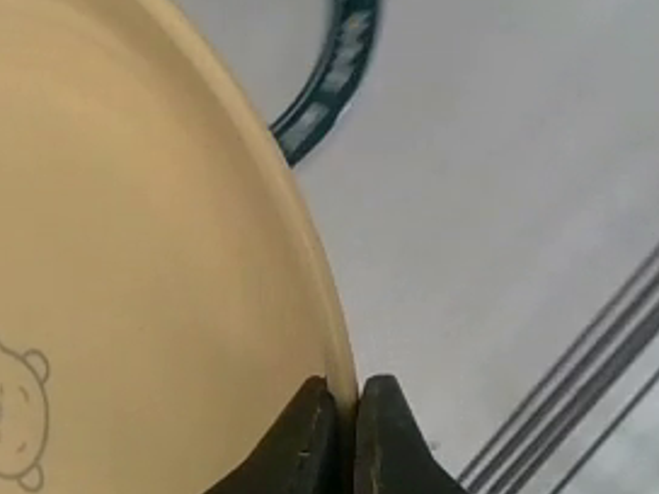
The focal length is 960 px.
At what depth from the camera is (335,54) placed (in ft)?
1.289

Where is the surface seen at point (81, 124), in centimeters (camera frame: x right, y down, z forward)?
(-4.4, -2.2, 17.5)

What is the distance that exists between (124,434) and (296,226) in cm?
5.9

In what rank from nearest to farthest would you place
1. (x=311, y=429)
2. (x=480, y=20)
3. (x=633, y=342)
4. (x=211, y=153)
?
(x=311, y=429), (x=211, y=153), (x=633, y=342), (x=480, y=20)

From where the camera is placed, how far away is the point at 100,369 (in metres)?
0.178

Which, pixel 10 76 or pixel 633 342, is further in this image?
pixel 633 342

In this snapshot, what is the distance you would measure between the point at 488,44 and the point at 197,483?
259 mm

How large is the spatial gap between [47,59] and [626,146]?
0.252 meters

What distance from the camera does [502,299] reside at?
367mm

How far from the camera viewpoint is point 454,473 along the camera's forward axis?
0.362m

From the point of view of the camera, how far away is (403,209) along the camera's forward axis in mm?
380

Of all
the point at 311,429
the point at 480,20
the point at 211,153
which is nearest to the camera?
the point at 311,429

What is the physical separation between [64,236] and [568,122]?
244 millimetres

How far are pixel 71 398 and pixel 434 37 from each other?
25.1cm

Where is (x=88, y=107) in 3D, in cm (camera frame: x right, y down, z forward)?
(-4.3, -2.5, 17.4)

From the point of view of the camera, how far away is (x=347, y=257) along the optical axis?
38.2cm

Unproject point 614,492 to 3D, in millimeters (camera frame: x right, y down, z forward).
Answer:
(106, 91, 348)

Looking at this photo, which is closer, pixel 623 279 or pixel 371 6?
pixel 623 279

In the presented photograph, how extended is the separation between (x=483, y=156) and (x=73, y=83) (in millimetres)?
229

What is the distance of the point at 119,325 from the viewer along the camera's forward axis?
0.176 meters

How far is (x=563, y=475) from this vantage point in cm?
35.3

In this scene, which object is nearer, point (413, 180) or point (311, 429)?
point (311, 429)

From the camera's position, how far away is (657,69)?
1.205 ft
